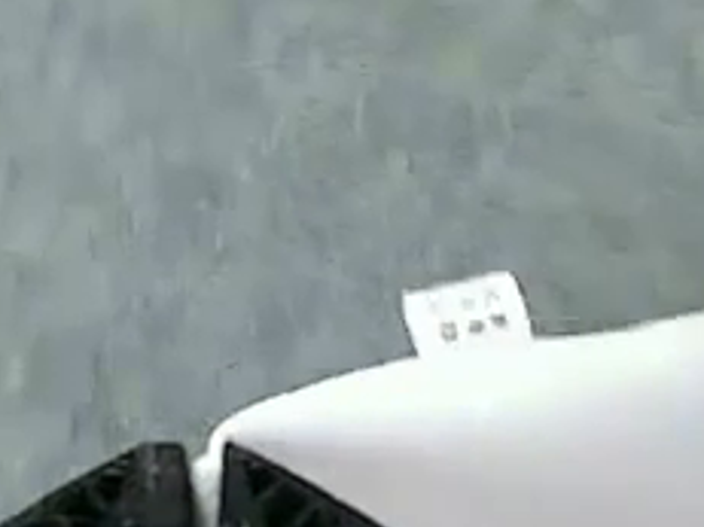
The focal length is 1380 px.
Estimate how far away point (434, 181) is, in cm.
28.2
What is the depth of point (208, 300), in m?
0.27
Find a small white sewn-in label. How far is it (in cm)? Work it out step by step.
Pixel: (458, 315)
Edge pixels: (410, 329), (523, 304)
Apparent span = √((523 - 410)² + (329 - 304)²) = 116 px
Real span ≈ 2.3 cm
Distance = focal length · real span / apparent span = 1380 · 2.3 / 116 = 27.4 cm
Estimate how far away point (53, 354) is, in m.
0.27
